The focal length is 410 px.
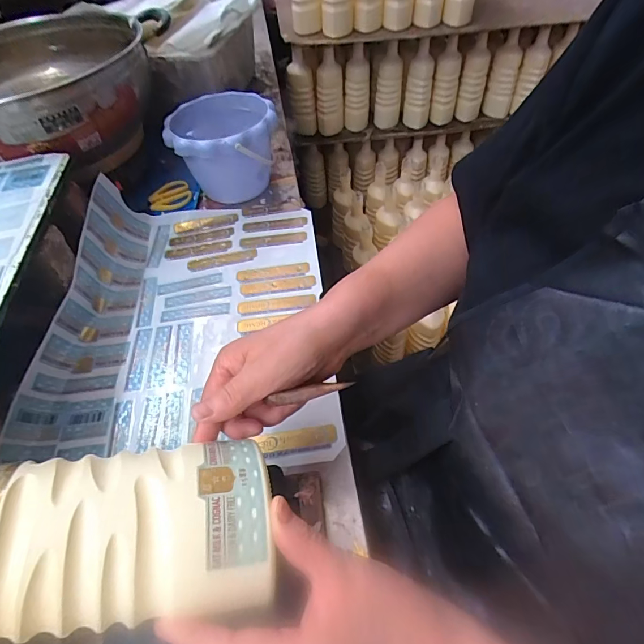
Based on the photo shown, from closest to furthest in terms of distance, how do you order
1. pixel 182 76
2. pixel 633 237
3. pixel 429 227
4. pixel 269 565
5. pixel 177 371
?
1. pixel 633 237
2. pixel 269 565
3. pixel 429 227
4. pixel 177 371
5. pixel 182 76

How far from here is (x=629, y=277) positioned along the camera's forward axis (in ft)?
0.642

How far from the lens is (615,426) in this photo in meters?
0.199

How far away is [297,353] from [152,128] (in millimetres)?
705

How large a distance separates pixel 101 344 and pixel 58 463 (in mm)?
257

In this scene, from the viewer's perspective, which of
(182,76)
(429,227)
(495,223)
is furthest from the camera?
(182,76)

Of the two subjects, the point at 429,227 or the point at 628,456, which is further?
the point at 429,227

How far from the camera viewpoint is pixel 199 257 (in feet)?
1.841

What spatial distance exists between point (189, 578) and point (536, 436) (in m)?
0.201

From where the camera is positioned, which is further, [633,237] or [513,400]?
[513,400]

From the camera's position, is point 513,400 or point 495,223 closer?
point 513,400

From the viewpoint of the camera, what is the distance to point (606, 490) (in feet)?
0.659

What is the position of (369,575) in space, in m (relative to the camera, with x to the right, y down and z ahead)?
(0.027, 0.143, 0.233)

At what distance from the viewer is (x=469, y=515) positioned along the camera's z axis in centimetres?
30.1

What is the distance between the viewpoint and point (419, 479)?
14.32 inches

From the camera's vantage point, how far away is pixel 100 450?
0.400 metres

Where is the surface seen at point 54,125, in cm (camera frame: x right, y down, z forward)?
(-31.1, -22.9, 48.0)

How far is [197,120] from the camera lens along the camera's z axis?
62.4cm

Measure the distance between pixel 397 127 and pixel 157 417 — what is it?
1205 mm

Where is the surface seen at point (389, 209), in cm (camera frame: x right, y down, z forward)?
(19.5, -32.4, 119.2)

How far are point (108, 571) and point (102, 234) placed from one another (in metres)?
0.432

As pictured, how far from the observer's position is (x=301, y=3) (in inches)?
41.25

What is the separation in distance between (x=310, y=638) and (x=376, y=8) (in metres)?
1.359
